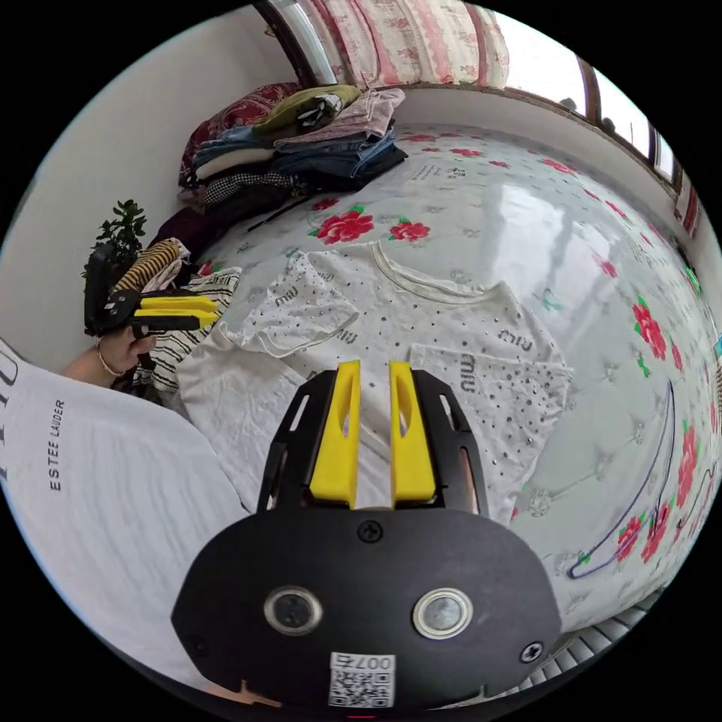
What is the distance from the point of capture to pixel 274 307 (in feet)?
1.47

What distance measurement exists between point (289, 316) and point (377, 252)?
0.25m

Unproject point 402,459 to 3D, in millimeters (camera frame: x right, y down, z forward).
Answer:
(14, 30, 68)

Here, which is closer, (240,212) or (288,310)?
(288,310)

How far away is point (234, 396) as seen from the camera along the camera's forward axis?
388 millimetres

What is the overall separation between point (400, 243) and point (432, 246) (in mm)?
77

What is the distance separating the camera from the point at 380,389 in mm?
321

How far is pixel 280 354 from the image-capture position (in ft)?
1.27

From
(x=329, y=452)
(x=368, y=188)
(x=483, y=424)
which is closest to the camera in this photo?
(x=329, y=452)

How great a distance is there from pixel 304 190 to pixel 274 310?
2.286 feet

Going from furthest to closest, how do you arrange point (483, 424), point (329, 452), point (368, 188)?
1. point (368, 188)
2. point (483, 424)
3. point (329, 452)

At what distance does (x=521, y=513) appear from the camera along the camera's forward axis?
0.674 feet

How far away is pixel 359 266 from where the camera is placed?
1.464 feet

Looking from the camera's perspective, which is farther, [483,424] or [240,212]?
[240,212]

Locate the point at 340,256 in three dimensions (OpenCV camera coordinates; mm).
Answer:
(-54, -278, 476)

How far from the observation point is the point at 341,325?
0.39 metres

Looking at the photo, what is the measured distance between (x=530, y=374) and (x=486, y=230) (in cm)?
40.1

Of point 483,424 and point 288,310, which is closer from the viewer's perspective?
point 483,424

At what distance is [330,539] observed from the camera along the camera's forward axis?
0.04 m

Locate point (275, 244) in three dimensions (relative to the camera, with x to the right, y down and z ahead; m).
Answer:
(-0.285, -0.413, 0.593)

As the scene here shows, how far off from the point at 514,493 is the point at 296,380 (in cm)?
37.9

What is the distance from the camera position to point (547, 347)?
0.27 m

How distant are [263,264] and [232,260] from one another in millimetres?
214
